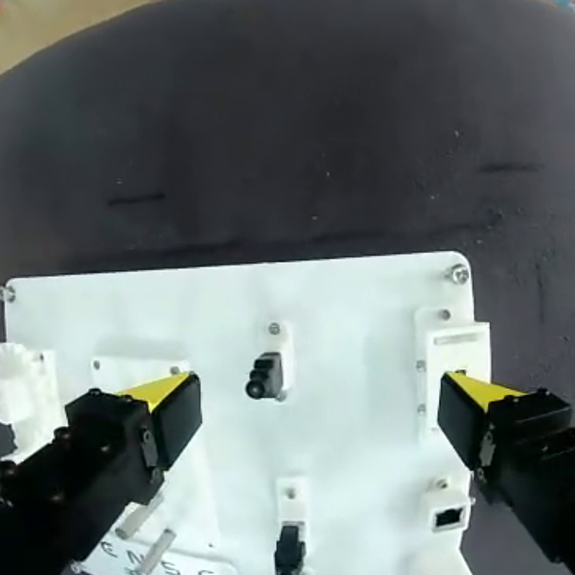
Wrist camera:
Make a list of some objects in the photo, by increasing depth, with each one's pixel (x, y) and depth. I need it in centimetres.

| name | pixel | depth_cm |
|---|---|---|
| white plastic socket block | [447, 503] | 12.5 |
| white plastic socket block | [447, 340] | 12.9 |
| white plastic socket block | [291, 492] | 13.7 |
| white plastic socket block | [280, 340] | 14.4 |

